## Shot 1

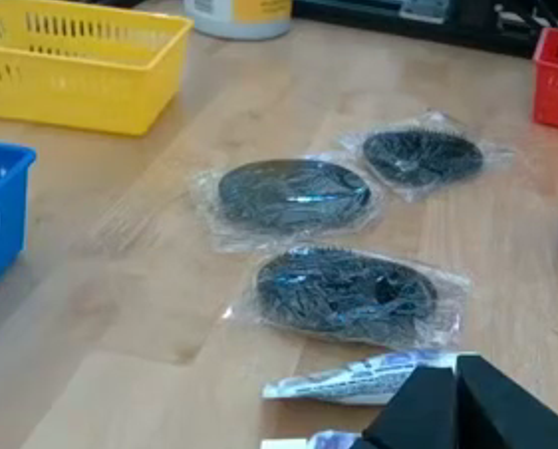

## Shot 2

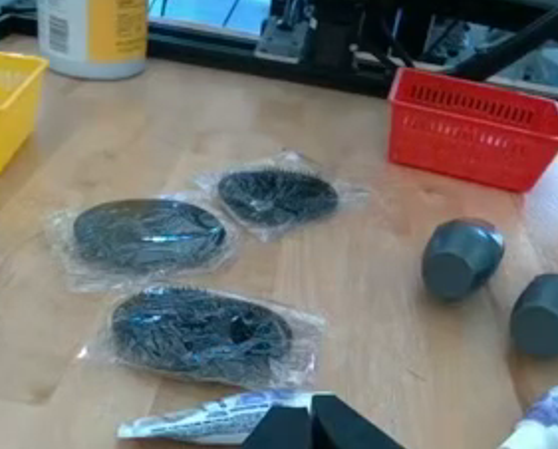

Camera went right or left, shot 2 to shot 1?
Left
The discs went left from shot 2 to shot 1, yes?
No
